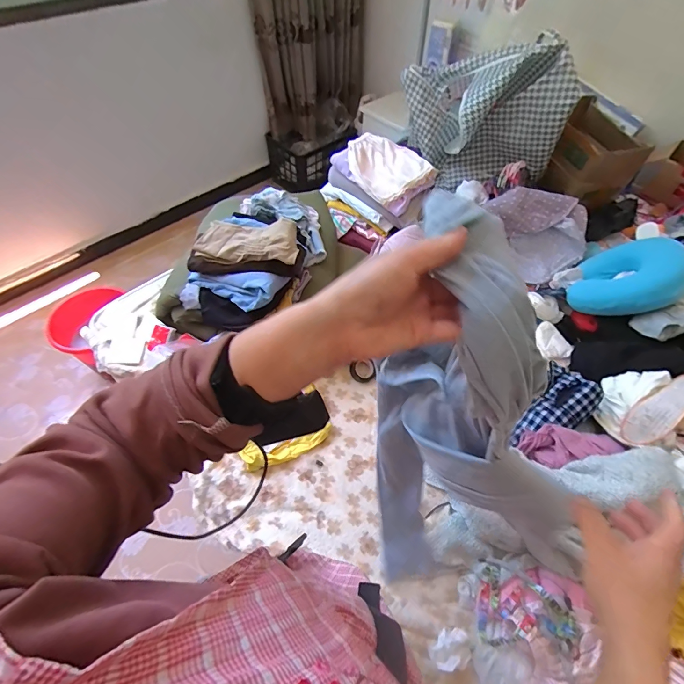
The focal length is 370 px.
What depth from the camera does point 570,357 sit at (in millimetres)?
1035

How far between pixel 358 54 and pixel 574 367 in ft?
6.48

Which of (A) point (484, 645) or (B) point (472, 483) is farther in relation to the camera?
(A) point (484, 645)

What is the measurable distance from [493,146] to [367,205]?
17.99 inches

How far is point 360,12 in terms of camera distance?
1.85 m

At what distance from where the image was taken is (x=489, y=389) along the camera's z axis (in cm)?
29.3

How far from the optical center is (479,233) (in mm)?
293

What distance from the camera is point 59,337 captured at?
4.000 feet

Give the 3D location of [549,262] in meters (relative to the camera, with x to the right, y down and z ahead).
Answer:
(0.669, -0.257, 1.192)

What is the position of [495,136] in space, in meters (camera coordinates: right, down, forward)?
(0.493, -0.659, 1.186)

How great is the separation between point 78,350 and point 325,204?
972 millimetres

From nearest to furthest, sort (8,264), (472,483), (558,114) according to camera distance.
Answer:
(472,483)
(558,114)
(8,264)

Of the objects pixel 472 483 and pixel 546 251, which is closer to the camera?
pixel 472 483

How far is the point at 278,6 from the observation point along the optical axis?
1.59m

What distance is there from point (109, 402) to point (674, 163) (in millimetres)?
1772

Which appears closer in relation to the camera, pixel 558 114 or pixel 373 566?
pixel 373 566

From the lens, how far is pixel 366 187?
3.860 ft

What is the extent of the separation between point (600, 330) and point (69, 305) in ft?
5.58

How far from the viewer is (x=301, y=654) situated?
0.806ft

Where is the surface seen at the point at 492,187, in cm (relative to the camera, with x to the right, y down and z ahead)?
(50.6, -52.0, 124.4)

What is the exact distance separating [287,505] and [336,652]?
0.58m

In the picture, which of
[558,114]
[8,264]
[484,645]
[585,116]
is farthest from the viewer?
[8,264]

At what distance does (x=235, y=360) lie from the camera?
0.28 metres
